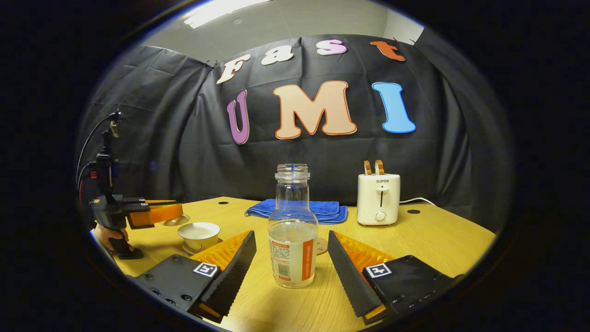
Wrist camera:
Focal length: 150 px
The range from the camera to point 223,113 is 79.9 cm.
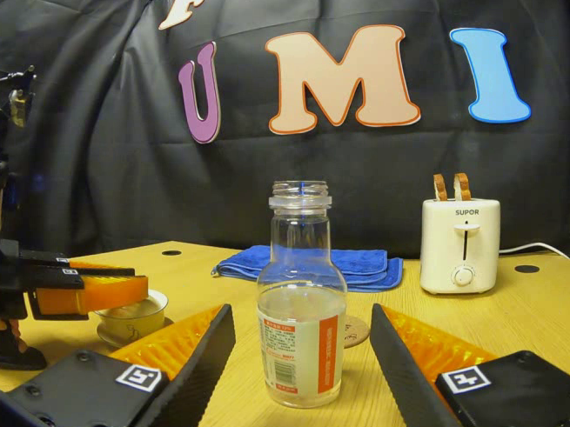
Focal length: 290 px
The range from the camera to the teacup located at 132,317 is 23.5 cm.
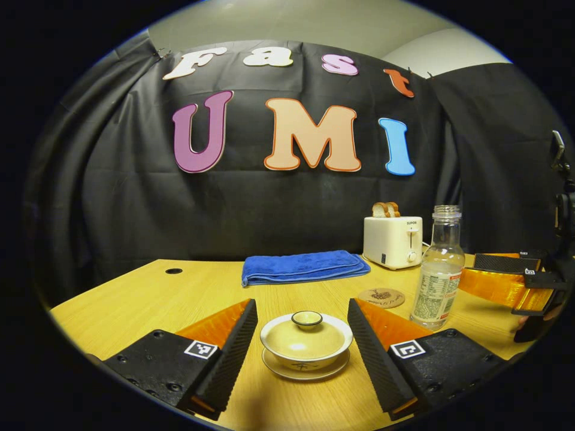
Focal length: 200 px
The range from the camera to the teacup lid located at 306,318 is 13.4 cm.
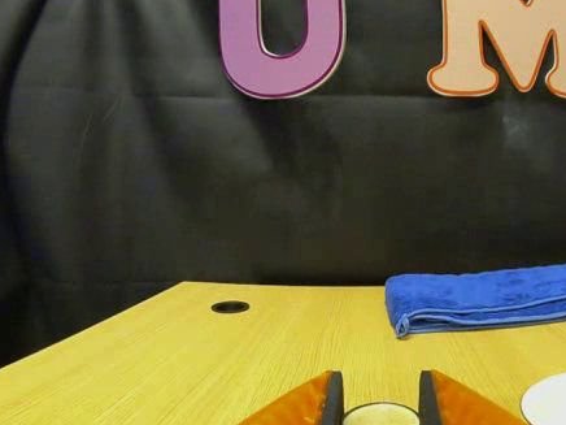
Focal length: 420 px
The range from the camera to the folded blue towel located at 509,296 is 45.8 cm.
